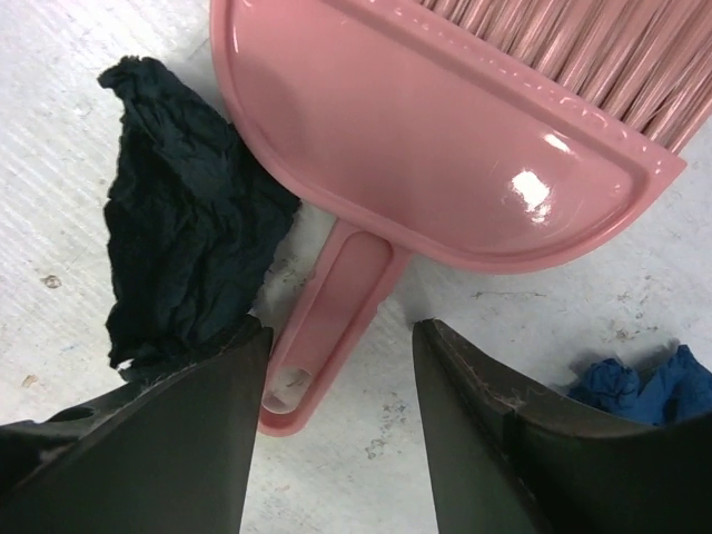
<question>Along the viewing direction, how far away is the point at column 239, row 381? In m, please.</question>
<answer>0.111 m</answer>
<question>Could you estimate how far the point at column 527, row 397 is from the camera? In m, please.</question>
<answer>0.082 m</answer>
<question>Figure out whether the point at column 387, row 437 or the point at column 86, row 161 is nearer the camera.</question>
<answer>the point at column 86, row 161</answer>
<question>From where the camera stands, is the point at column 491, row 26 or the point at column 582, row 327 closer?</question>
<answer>the point at column 491, row 26</answer>
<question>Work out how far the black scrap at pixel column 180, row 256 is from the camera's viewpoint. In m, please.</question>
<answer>0.123 m</answer>
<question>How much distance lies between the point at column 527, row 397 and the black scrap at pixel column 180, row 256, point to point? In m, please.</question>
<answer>0.088 m</answer>
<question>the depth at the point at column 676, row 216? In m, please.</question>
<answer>0.137 m</answer>
